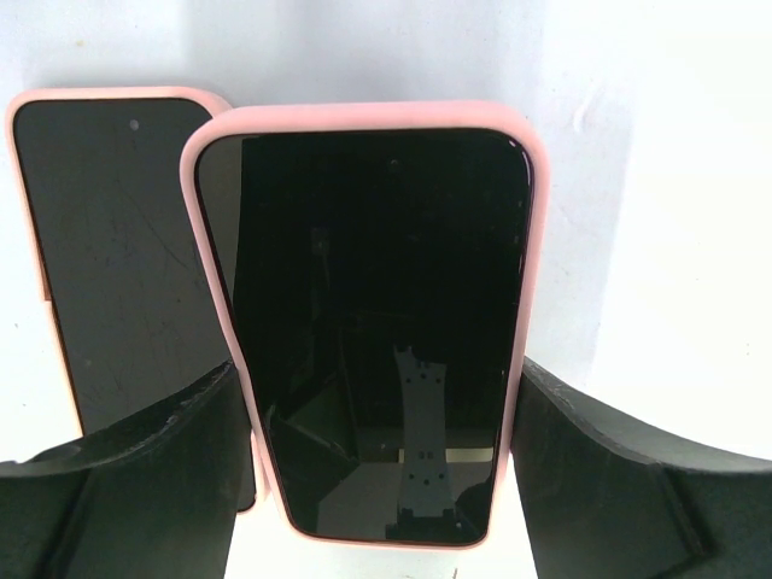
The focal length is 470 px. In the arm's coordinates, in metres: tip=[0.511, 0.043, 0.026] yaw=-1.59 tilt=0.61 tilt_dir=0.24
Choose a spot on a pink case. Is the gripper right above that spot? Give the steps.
Pink case: at (401, 115)
Going straight down, the gripper lands at: (384, 349)
Offset right in the picture ~ 0.012 m
Offset up in the picture ~ 0.067 m
Picture right, in the arm's axes = (cos(yaw), sin(yaw)) = (cos(-1.59), sin(-1.59)) = (-0.019, -1.000)
Picture up, in the arm's axes = (-sin(yaw), cos(yaw)) = (1.000, -0.019)
Move = offset right * picture right + offset up * picture up = 0.012 * (-0.019, -1.000) + 0.067 * (1.000, -0.019) = (0.067, -0.013) m
New position = tip + move = (0.511, 0.043) + (0.067, -0.013) = (0.578, 0.030) m
Distance to move = sqrt(0.067**2 + (-0.013)**2) = 0.068 m
Lined up (within 0.02 m)? 0.068 >= 0.02, so no
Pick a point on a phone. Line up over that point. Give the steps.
Phone: at (374, 298)
Going straight down, the gripper lands at: (384, 349)
Offset right in the picture ~ 0.004 m
Offset up in the picture ~ 0.028 m
Picture right, in the arm's axes = (cos(yaw), sin(yaw)) = (cos(-1.59), sin(-1.59)) = (-0.019, -1.000)
Picture up, in the arm's axes = (-sin(yaw), cos(yaw)) = (1.000, -0.019)
Move = offset right * picture right + offset up * picture up = 0.004 * (-0.019, -1.000) + 0.028 * (1.000, -0.019) = (0.028, -0.005) m
New position = tip + move = (0.511, 0.043) + (0.028, -0.005) = (0.539, 0.038) m
Distance to move = sqrt(0.028**2 + (-0.005)**2) = 0.028 m
Lined up before moving (within 0.02 m)? 0.028 >= 0.02, so no
